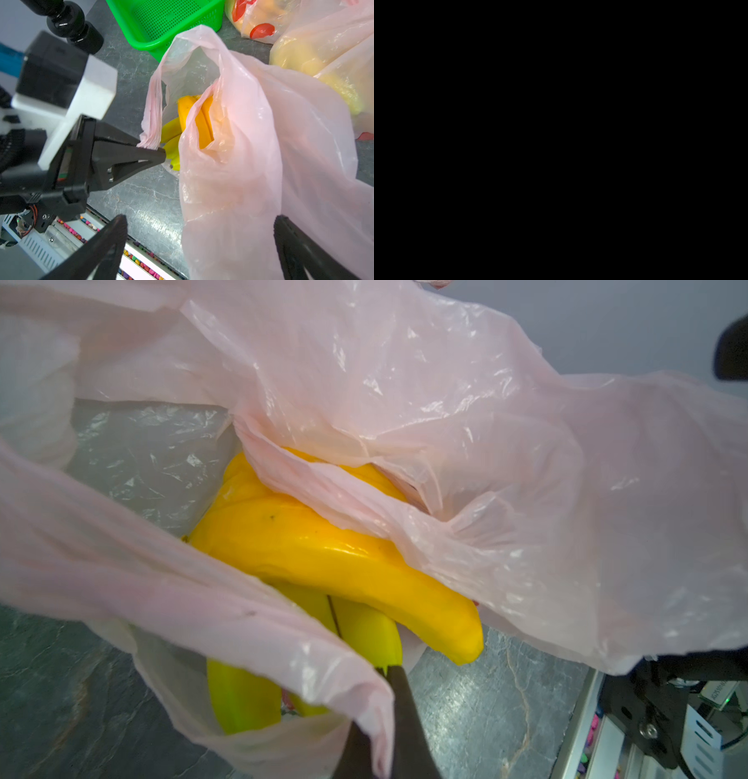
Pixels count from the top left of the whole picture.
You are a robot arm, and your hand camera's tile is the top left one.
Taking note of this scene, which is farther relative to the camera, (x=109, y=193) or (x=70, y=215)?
(x=109, y=193)

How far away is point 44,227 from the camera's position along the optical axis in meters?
0.388

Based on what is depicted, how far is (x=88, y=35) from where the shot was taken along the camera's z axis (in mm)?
497

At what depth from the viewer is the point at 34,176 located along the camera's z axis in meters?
0.141

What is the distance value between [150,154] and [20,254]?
44.7 centimetres

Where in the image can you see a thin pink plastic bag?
[252, 146]

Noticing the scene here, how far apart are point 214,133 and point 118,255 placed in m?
0.133

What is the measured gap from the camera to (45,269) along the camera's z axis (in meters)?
0.364

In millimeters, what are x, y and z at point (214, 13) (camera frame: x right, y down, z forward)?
(64, -268, 344)

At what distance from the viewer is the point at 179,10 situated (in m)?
0.470

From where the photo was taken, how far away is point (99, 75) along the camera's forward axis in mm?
110

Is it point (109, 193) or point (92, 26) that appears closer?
point (109, 193)

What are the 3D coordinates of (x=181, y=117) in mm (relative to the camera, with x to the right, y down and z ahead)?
(-6, -30, 219)

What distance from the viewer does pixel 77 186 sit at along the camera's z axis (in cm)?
13.8

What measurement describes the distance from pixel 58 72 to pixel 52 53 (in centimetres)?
1.2

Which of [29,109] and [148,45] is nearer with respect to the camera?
[29,109]

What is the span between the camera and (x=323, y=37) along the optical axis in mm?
210

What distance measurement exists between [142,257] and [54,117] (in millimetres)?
297
